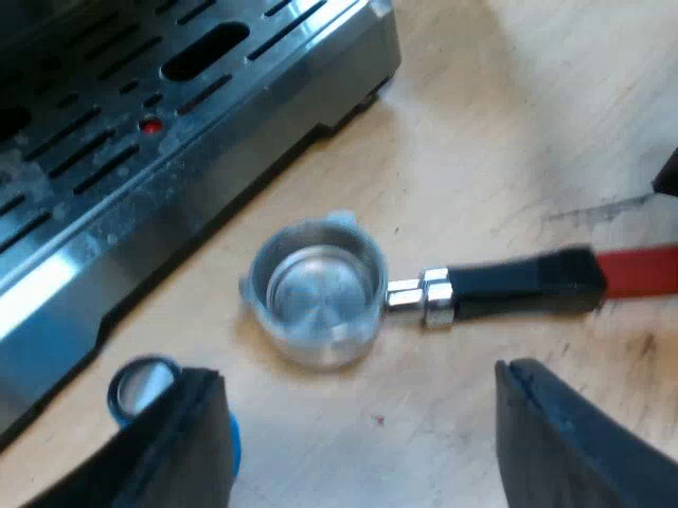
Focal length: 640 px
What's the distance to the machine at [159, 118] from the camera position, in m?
It's 0.300 m away.
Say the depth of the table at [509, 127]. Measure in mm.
That's 389 mm.
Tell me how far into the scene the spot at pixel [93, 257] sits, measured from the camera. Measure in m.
0.262 m from the camera.
